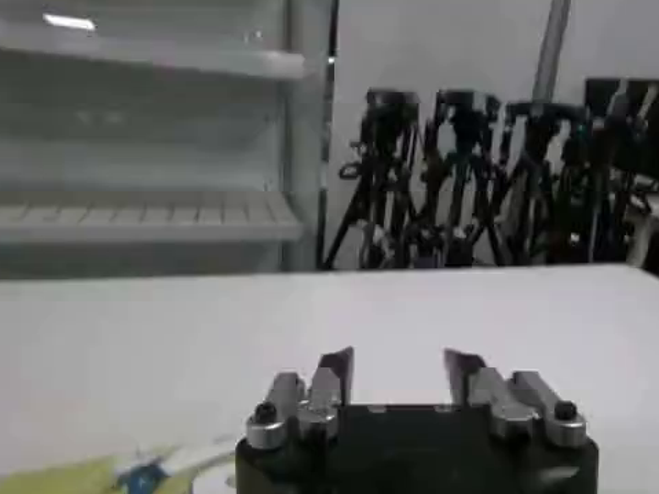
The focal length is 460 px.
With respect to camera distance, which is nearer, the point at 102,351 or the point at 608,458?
the point at 608,458

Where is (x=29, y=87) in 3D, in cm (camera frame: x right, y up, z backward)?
(-73.8, 39.5, -120.1)

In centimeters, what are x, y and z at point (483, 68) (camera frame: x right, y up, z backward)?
(60.0, 69.5, -171.6)

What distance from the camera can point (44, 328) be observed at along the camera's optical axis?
0.47 meters

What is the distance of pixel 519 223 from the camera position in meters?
1.47

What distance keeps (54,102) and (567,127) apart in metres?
1.45

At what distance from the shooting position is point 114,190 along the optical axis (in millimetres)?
1251

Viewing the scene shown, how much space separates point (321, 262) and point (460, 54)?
1120 mm

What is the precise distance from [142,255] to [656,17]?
7.377 feet

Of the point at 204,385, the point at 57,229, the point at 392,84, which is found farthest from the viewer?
the point at 392,84

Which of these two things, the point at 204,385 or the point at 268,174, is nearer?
the point at 204,385

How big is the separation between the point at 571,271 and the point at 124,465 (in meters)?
0.69

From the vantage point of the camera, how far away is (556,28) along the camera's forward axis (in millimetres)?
1717

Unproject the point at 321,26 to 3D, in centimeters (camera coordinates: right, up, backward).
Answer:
(-1.5, 45.0, -93.7)

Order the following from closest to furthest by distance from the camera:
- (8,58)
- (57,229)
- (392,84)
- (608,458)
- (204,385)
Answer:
(608,458), (204,385), (57,229), (8,58), (392,84)

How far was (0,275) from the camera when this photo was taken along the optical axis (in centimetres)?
128.2

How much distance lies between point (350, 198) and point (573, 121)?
2.437 ft

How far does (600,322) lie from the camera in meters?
0.55

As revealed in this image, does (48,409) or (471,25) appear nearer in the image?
(48,409)

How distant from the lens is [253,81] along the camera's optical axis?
1.30 meters

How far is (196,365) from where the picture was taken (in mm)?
419

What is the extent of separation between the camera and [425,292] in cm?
60.2

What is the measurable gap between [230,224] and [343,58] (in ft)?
2.74
